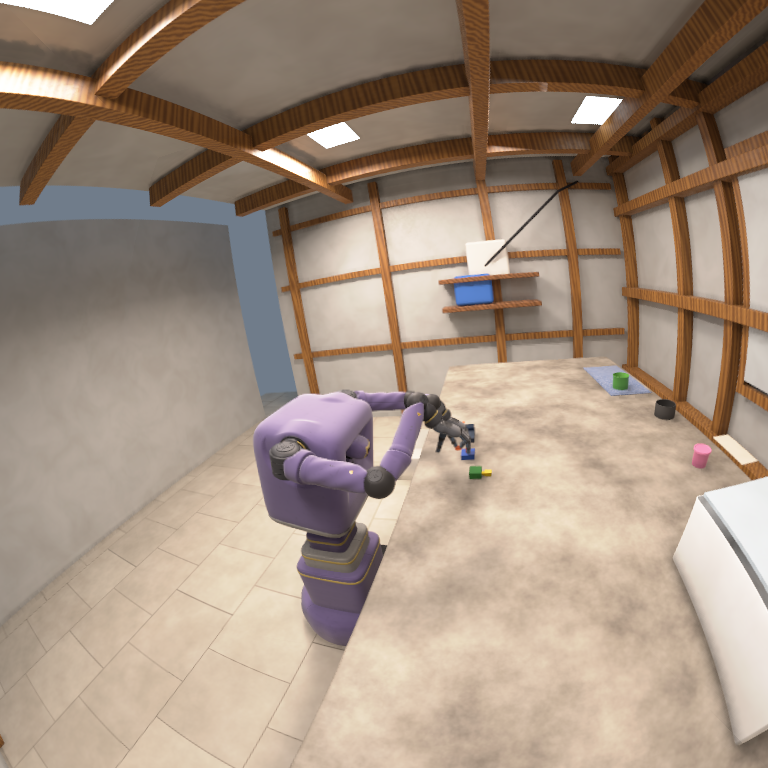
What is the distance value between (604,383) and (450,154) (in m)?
2.268

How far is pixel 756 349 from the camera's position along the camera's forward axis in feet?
3.522

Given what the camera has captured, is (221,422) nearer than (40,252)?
No

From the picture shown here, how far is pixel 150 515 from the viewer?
2.540m

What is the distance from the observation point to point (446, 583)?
2.561 ft

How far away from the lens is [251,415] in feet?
15.115

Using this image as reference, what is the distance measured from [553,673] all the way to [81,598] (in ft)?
9.806

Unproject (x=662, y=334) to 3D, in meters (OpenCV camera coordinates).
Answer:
(2.679, -0.476, 2.415)

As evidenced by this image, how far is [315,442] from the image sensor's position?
3.374 feet

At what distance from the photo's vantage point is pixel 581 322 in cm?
318.2

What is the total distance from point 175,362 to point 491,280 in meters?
3.583

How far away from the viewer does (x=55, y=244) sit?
1757mm

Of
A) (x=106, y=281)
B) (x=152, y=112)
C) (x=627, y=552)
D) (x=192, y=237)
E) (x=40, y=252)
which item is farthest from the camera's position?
(x=192, y=237)

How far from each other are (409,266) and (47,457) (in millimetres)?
4068

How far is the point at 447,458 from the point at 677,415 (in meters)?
1.303

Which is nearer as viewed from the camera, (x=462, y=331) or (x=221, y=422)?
(x=462, y=331)

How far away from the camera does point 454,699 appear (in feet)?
1.484

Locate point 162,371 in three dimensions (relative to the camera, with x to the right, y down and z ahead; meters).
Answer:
(-2.432, -0.137, 3.121)

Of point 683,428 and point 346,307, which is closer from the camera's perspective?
point 683,428

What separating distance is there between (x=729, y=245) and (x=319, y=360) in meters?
4.350

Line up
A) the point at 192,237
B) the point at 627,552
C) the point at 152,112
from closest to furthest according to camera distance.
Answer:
the point at 627,552
the point at 152,112
the point at 192,237

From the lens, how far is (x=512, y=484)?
3.791 ft

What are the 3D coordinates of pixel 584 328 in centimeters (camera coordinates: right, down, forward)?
(224.9, -62.3, 326.0)
